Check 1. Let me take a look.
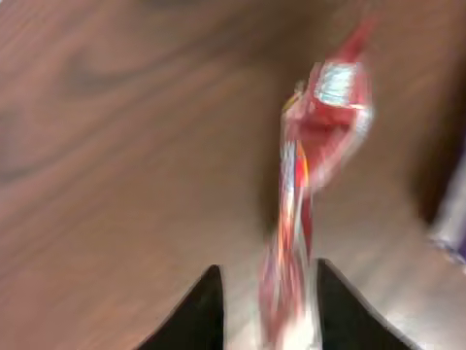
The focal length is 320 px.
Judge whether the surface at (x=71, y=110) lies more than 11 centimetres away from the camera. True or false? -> true
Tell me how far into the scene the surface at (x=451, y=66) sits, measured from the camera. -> 18.6 centimetres
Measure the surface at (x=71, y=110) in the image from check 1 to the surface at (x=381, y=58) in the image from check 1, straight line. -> 21.7 centimetres
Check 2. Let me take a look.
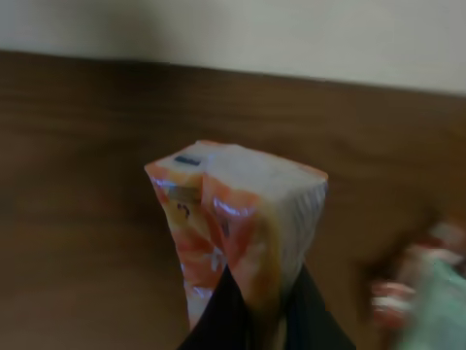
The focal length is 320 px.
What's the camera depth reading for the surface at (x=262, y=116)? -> 29.9 centimetres
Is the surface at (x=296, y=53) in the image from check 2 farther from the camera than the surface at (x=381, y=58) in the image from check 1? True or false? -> true
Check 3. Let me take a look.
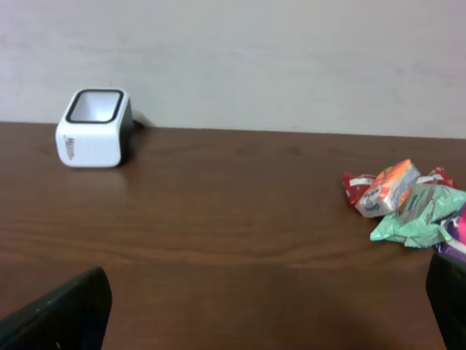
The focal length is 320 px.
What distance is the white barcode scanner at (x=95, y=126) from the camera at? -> 46.1 centimetres
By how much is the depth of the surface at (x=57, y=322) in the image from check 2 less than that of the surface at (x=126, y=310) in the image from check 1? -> 4.6 centimetres
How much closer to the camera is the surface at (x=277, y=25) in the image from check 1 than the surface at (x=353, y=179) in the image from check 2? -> 11.9 centimetres
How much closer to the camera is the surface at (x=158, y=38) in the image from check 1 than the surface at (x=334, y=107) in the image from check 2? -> 12.0 centimetres
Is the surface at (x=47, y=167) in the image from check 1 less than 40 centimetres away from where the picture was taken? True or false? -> true
